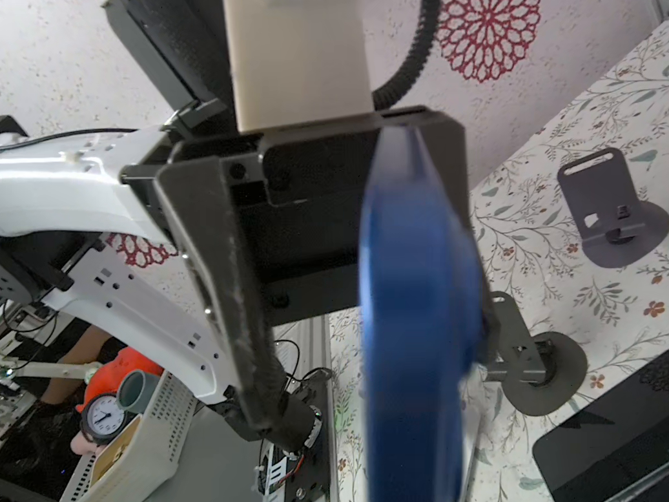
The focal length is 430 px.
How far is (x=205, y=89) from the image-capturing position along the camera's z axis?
0.213 m

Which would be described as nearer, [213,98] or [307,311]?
[307,311]

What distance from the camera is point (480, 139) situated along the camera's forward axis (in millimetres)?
749

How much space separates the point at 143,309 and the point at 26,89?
425mm

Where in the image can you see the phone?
(415,318)

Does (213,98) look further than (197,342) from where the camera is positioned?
No

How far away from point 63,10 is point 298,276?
67.2 centimetres

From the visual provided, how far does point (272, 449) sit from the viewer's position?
2.120 feet

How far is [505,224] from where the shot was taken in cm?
57.8

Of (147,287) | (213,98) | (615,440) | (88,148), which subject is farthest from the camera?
(147,287)

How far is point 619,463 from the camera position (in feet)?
0.914

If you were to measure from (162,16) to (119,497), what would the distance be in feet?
2.879

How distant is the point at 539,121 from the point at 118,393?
0.935 metres

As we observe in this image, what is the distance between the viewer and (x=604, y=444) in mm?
295

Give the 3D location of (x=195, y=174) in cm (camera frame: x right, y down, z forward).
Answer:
(-4.2, -2.2, 14.8)

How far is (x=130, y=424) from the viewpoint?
0.913 m

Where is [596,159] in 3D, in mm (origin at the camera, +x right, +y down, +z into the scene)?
(236, -77, 365)

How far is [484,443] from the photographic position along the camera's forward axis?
38.4cm
